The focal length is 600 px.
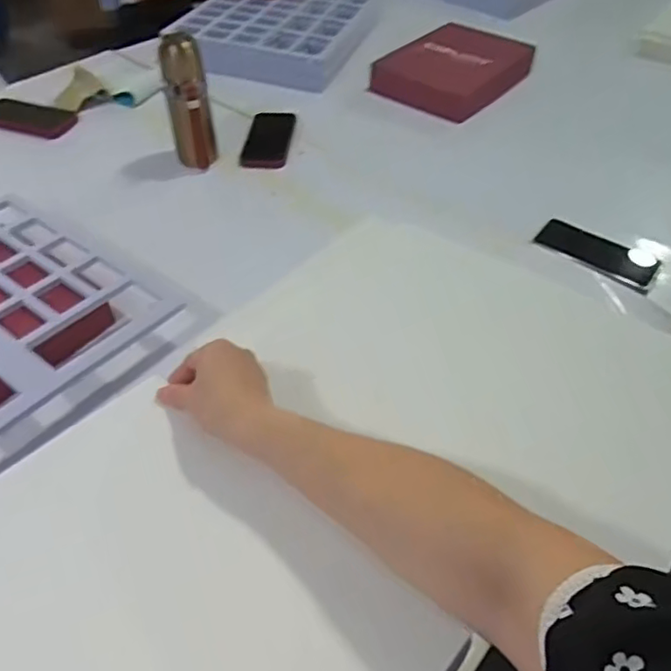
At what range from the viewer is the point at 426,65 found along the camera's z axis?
1151 mm

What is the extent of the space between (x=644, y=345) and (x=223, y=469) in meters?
0.516

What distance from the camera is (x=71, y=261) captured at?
73.0cm

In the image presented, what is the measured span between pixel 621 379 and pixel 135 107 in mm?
943

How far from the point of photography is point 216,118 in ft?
3.594

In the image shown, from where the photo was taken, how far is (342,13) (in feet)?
4.497

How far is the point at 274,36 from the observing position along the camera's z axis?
1236mm

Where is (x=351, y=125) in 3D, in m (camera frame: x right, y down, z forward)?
(0.029, -0.382, 1.095)

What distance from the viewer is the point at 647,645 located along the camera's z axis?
0.803 feet

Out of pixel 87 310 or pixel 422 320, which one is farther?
pixel 422 320

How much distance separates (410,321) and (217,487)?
397mm

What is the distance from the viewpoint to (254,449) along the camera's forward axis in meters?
0.444

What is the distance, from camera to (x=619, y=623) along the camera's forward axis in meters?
0.254

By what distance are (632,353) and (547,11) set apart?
47.54 inches

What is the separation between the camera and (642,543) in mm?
746

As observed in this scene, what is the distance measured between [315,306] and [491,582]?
18.60 inches

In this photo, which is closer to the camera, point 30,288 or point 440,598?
point 440,598

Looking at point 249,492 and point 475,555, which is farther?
point 249,492

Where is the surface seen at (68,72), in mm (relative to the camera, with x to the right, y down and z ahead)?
(-513, -505, 1158)

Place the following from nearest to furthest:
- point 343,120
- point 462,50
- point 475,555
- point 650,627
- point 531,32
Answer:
point 650,627 < point 475,555 < point 343,120 < point 462,50 < point 531,32

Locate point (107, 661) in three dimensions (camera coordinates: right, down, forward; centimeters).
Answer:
(-17.9, 25.5, 47.1)

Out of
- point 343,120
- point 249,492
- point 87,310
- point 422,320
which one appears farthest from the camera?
point 343,120

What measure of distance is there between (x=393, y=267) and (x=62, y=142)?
65.9cm
